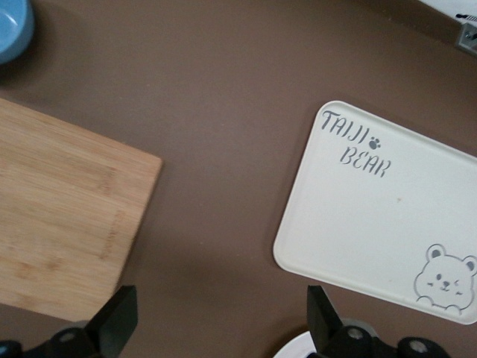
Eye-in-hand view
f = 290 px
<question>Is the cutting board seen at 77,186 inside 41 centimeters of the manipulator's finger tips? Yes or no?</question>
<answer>Yes.</answer>
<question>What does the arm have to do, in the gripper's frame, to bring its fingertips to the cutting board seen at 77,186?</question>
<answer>Left by 20.2 centimeters; up by 3.8 centimeters; forward by 21.1 centimeters.</answer>
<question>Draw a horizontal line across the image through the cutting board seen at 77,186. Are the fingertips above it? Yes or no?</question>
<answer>No.</answer>
